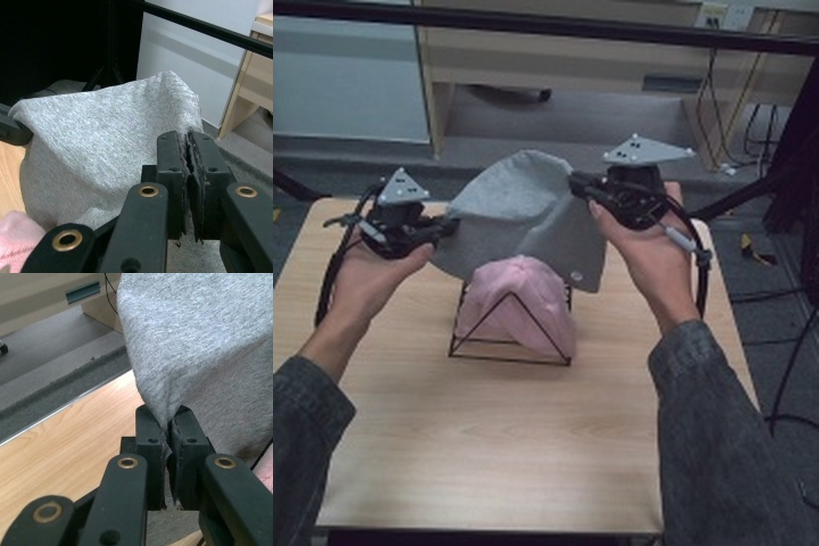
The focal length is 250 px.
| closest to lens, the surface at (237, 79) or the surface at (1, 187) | the surface at (1, 187) |
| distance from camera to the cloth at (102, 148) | 0.18m |
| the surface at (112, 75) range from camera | 1.60m |
